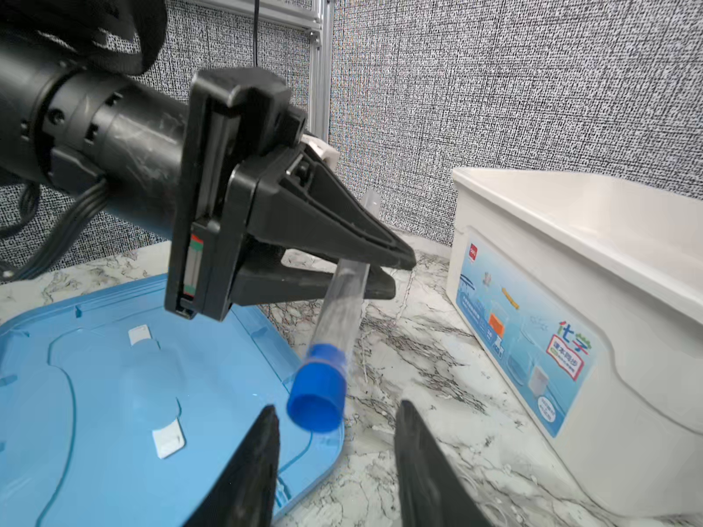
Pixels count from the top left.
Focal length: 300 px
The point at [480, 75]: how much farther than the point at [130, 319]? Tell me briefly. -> My estimate is 201mm.
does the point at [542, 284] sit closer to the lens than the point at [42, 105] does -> no
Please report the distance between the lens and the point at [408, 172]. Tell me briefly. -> I'd estimate 683mm.
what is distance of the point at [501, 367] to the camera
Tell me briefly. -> The depth is 324mm.
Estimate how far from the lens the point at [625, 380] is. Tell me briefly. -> Around 199mm.
